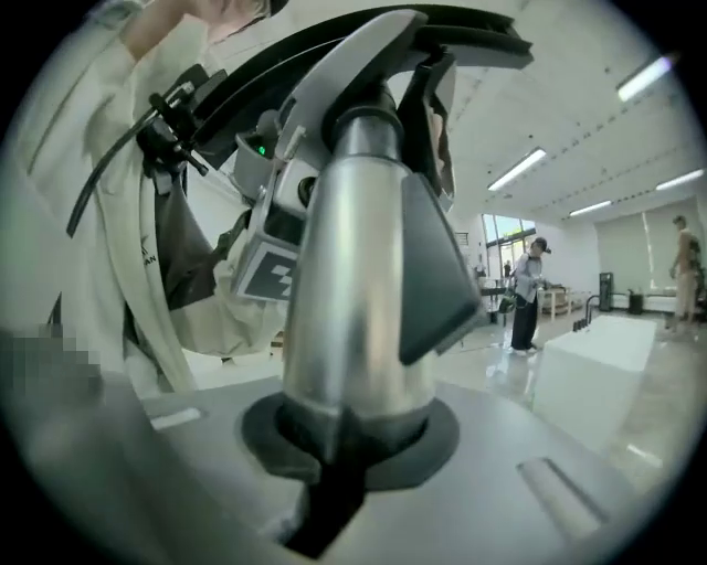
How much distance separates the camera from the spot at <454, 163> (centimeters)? approximately 204.7 centimeters
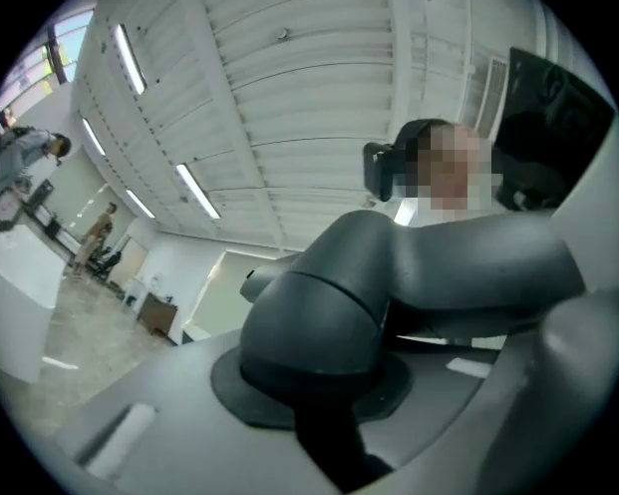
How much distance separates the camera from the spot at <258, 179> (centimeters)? approximately 197.9 centimeters
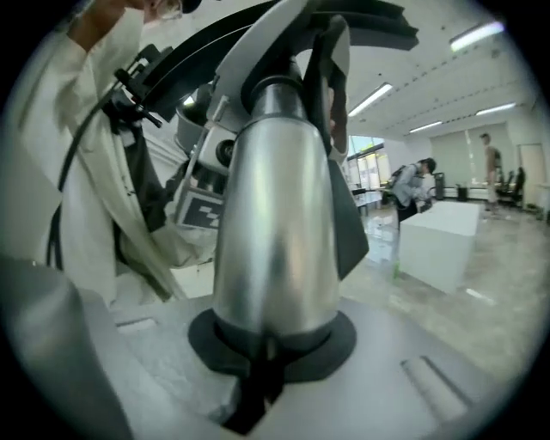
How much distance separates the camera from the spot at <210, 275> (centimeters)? approximately 214.9 centimeters
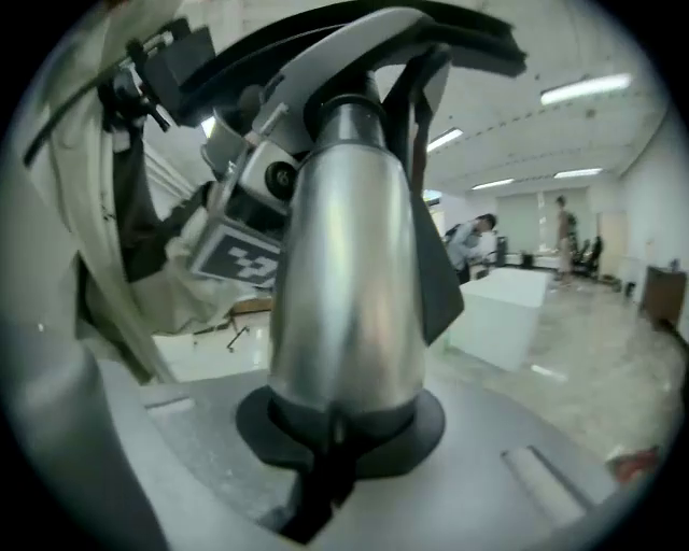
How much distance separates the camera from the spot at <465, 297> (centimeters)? approximately 116.6 centimeters
